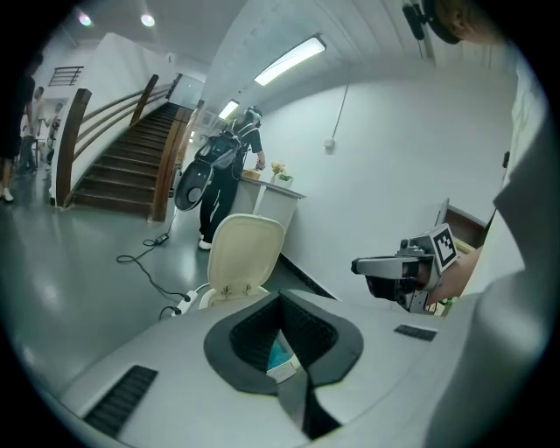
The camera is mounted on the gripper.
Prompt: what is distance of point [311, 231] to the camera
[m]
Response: about 1.25 meters

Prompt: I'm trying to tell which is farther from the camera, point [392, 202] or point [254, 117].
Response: point [254, 117]

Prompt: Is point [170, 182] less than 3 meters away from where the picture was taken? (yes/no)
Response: yes

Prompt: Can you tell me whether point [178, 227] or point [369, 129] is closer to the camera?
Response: point [369, 129]

